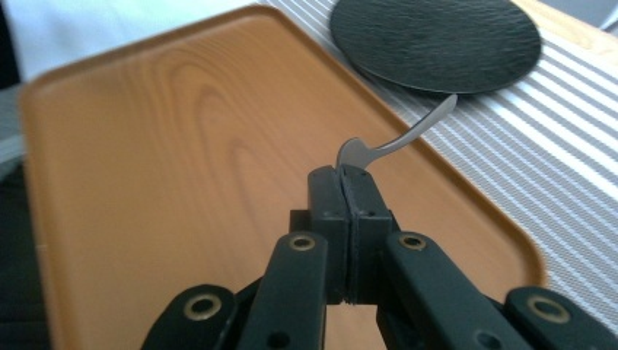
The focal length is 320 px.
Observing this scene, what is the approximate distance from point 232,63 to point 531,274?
30.0 centimetres

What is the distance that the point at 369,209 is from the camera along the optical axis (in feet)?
0.278

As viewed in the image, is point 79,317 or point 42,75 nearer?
point 79,317

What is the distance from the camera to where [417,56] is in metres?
0.308

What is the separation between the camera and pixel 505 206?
0.227 meters

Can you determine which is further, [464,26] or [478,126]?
[464,26]

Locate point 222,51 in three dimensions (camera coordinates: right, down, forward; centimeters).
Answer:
(-8.9, -12.7, 32.7)

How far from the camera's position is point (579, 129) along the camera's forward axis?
0.873 ft

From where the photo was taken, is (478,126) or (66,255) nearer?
(66,255)

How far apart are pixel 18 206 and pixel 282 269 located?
0.297 meters

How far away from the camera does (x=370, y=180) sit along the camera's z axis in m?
0.108

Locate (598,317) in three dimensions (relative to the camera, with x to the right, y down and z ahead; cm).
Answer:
(17.1, 8.4, 18.6)

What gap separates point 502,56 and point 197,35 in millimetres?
311

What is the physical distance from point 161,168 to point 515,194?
267 millimetres

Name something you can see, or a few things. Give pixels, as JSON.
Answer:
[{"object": "thin metal utensil", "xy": [410, 136]}]

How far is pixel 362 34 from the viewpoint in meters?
0.324

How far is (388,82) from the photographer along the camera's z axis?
300 millimetres

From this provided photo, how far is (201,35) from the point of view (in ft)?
1.123
